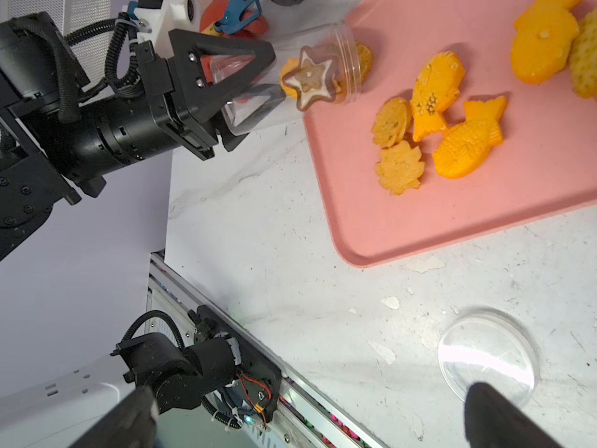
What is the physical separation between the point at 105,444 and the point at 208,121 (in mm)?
242

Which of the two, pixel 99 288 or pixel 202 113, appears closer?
pixel 202 113

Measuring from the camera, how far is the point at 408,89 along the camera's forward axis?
278 millimetres

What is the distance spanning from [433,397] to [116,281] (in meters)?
0.619

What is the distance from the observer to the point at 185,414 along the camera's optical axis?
1.988 feet

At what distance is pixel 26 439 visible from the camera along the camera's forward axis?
0.986 feet

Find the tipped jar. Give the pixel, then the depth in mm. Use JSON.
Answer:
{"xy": [326, 65], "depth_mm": 265}

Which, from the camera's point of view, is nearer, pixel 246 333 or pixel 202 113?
pixel 202 113

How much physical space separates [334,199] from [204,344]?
0.269m

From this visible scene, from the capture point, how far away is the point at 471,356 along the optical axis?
25.4 centimetres

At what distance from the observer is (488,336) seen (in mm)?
245

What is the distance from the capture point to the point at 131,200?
638 mm

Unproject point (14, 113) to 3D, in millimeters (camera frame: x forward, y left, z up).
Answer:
(244, 210, 76)

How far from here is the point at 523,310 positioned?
0.228m

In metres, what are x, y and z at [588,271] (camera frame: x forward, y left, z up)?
(0.203, -0.185, -0.028)

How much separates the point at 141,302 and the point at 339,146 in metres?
0.588

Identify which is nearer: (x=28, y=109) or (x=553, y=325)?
(x=553, y=325)

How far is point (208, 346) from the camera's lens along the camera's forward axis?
17.71 inches
